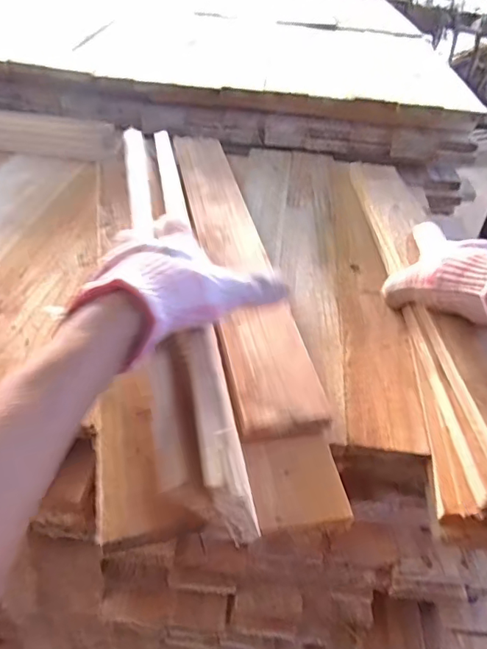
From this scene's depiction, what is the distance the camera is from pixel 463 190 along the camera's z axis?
75.2 centimetres

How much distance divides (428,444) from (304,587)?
0.185 metres

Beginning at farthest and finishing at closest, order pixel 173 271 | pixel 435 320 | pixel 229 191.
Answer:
1. pixel 229 191
2. pixel 435 320
3. pixel 173 271

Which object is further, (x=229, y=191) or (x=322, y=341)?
(x=229, y=191)

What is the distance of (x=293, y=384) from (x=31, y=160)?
0.489 m

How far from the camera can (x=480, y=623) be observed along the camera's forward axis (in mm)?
440

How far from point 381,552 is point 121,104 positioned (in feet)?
2.184

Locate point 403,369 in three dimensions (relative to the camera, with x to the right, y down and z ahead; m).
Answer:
(0.136, 0.038, 0.430)

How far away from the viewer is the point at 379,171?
69.3 centimetres

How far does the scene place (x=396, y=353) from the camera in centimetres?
44.2

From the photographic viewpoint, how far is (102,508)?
0.988 feet

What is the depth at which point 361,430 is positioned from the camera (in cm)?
37.8

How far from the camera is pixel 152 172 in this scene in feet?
1.798

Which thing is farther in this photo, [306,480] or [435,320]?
[435,320]

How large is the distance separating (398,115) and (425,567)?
566mm

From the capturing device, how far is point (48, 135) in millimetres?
680

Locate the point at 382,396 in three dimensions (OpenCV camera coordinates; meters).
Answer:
(0.110, 0.058, 0.403)

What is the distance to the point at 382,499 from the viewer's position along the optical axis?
0.421 metres

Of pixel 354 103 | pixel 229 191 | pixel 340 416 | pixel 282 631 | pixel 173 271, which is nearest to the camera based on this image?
pixel 173 271

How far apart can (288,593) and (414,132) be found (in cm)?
60.8

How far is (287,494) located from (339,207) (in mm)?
410

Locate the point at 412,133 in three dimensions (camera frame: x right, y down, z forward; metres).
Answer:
(0.238, -0.269, 0.713)

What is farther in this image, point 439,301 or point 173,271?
point 439,301
